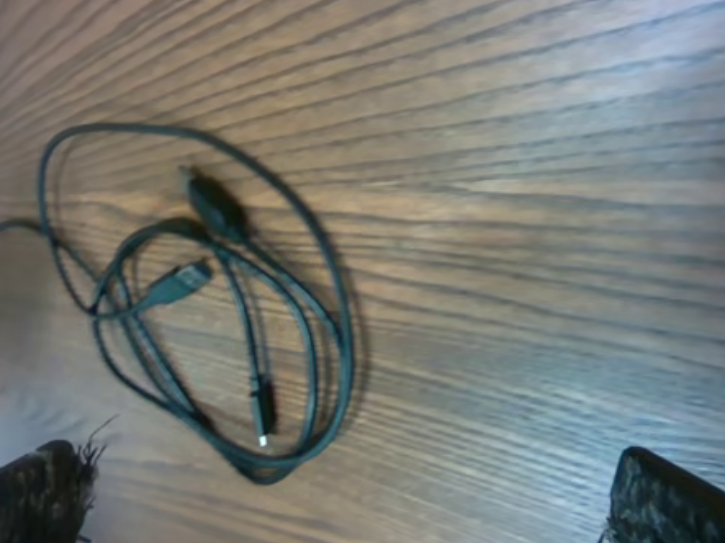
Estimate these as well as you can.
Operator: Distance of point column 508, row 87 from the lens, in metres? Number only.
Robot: 0.158
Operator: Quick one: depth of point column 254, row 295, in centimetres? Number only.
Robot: 24.3
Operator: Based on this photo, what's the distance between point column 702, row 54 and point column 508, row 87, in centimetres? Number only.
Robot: 4.9
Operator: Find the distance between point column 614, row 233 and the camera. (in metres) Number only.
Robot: 0.153
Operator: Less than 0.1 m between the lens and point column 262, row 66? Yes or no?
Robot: no
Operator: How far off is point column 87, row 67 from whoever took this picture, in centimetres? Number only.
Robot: 26.8
